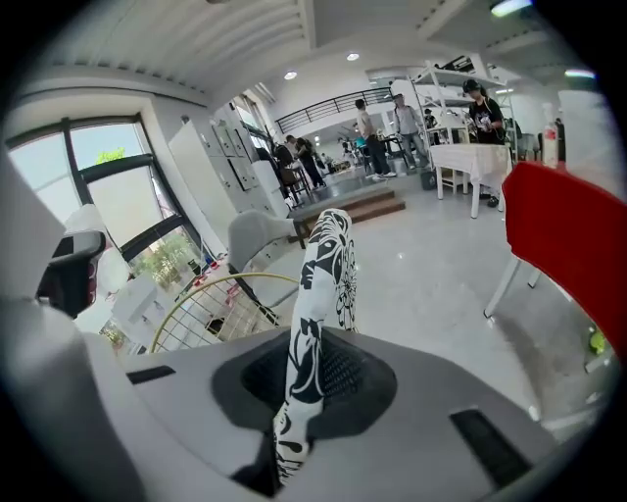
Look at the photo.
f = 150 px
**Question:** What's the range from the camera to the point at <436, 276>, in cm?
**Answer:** About 85 cm.

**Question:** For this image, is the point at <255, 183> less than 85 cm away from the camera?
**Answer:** No.

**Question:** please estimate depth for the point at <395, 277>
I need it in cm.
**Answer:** About 101 cm.

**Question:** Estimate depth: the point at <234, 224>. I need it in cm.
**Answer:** About 88 cm.

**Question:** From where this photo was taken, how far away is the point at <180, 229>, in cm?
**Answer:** About 146 cm.

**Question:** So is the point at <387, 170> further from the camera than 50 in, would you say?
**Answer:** Yes.

